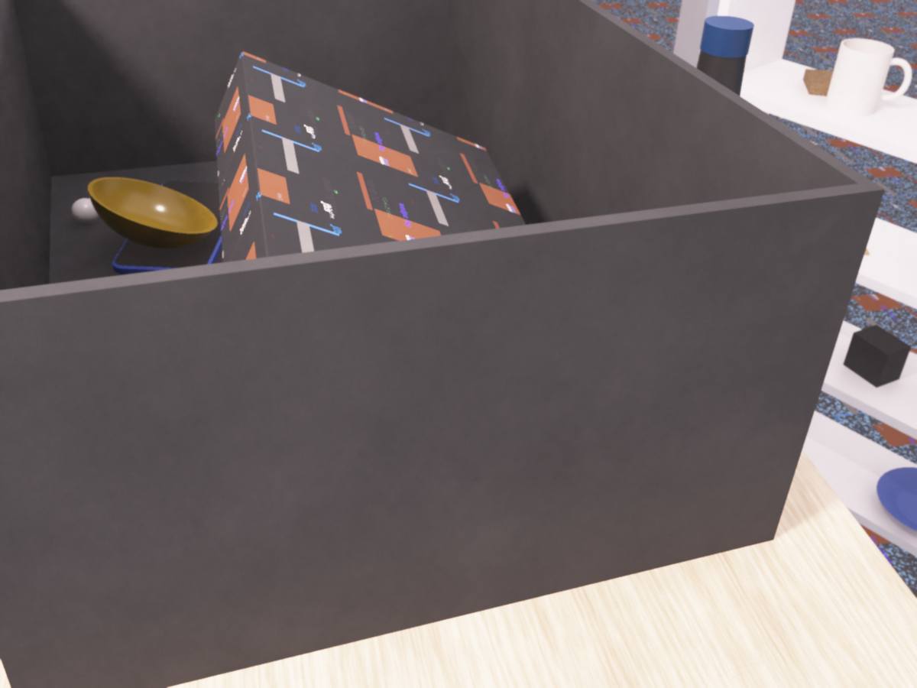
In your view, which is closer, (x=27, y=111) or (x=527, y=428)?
(x=527, y=428)

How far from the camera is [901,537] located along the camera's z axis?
1684mm

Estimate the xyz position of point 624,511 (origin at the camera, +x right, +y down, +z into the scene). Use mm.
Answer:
(85, 86, 495)

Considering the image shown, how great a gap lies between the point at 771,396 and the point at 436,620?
20.4 centimetres

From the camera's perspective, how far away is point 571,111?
70.2 centimetres

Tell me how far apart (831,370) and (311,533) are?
1470 mm

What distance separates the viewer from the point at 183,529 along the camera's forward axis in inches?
15.98

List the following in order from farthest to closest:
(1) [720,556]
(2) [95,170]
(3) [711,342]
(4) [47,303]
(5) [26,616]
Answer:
(2) [95,170] → (1) [720,556] → (3) [711,342] → (5) [26,616] → (4) [47,303]

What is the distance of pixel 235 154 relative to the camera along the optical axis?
577 millimetres

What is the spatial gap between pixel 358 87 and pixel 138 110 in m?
0.207

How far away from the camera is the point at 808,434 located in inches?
75.08

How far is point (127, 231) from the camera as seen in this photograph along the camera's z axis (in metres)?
0.731

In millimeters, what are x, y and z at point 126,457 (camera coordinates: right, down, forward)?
(-130, 44, 376)

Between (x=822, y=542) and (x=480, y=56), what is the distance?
1.711 ft

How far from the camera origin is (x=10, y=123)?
66.2 centimetres

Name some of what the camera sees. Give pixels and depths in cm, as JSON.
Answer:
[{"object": "bowl", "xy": [150, 212], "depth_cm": 80.4}]

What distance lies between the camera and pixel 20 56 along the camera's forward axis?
31.22 inches

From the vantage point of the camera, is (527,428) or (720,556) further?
(720,556)
